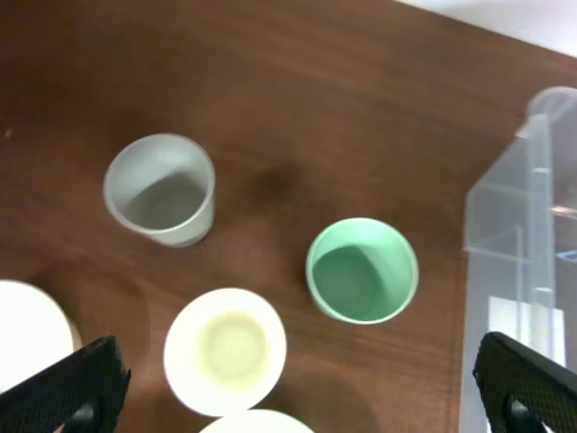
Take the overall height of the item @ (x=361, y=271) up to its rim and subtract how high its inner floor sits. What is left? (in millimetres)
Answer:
82 millimetres.
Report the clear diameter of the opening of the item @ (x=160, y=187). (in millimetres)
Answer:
72 millimetres.
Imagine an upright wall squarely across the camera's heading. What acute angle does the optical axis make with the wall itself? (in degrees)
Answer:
20 deg.
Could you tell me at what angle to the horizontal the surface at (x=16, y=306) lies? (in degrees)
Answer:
48 deg.
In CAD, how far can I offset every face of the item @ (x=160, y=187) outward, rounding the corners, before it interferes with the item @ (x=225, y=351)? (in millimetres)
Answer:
51 millimetres.
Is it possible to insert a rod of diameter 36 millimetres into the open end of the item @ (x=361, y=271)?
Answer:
Yes.
